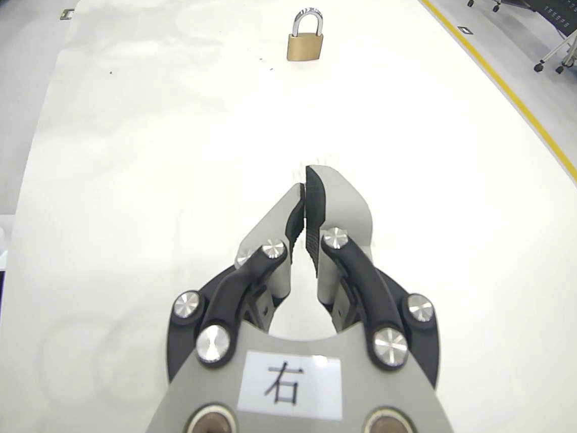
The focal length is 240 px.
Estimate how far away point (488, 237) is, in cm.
22.5
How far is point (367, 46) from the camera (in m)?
0.356
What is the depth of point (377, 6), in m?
0.425
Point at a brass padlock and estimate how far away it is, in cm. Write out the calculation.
Location: (305, 45)
Opposite edges: (291, 33), (323, 35)
Size in the image = sqrt((323 - 291)^2 + (35 - 33)^2) = 32 px
Real size ≈ 4.1 cm
Depth = focal length * real size / size in the image = 240 * 4.1 / 32 = 30.7 cm
